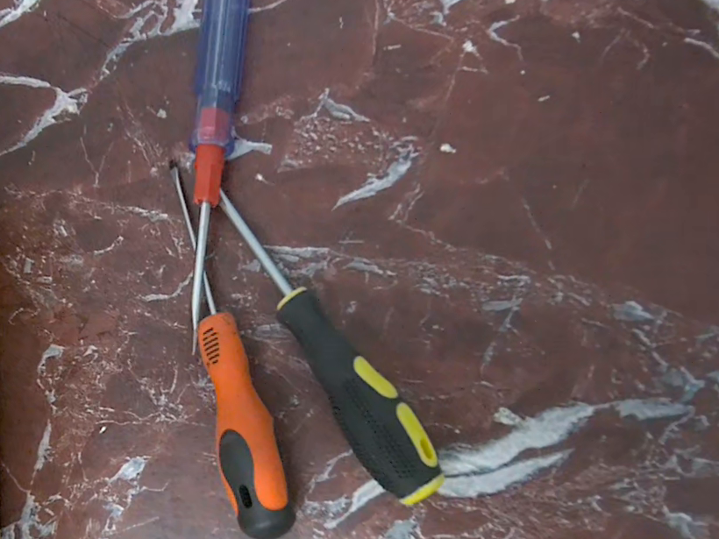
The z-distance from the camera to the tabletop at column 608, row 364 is 9.9 inches.
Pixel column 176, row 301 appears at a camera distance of 10.0 inches.
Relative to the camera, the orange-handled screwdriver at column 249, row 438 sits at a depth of 8.6 inches.
